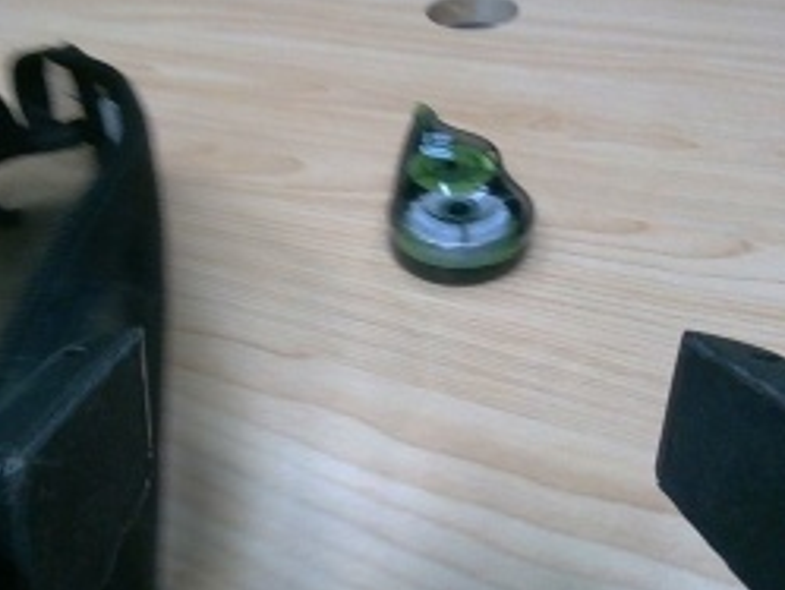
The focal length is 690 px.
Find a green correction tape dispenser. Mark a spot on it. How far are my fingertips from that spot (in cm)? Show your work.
Where the fingertips would meet: at (390, 380), depth ~ 11.2 cm
Green correction tape dispenser: at (461, 212), depth ~ 22.7 cm
Ahead = object depth - fingertip depth = 22.7 - 11.2 = 11.5 cm
Right of the fingertips ~ 3.3 cm
Down from the fingertips ~ -4.9 cm
Straight-line distance = sqrt(ahead**2 + right**2 + down**2) = sqrt(11.5**2 + 3.3**2 + (-4.9)**2) = 12.9 cm
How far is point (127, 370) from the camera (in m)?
0.090
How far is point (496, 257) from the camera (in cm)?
21.9
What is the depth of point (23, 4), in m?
0.436
